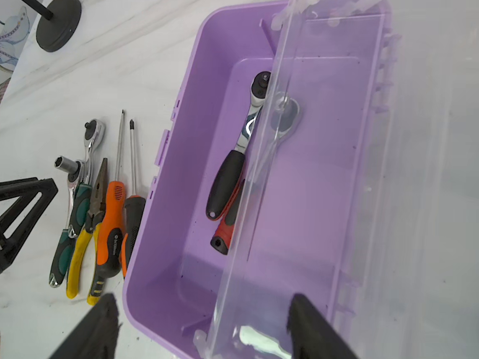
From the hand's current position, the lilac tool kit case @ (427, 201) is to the right.
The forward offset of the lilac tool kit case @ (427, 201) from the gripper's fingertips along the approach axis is 107 mm.
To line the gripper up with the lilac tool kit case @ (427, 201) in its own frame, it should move 171 mm to the right and 37 mm down.
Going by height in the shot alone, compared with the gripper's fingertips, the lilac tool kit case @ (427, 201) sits higher.
